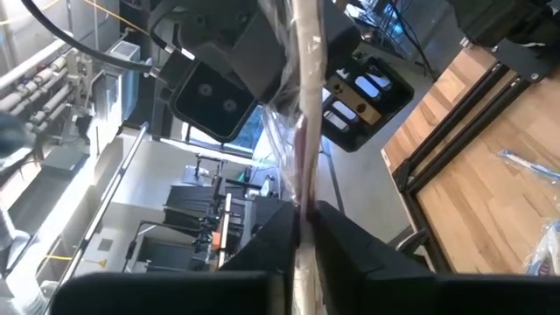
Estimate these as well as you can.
For pixel (206, 153) versus pixel (371, 262), the deeper object is pixel (206, 153).
The z-distance from the camera to pixel (183, 200) is 3.95m.
The segment joining pixel (465, 192) and pixel (31, 99) has a length of 3.63m.
Measured from the camera, pixel (109, 101) is 4.00m away.
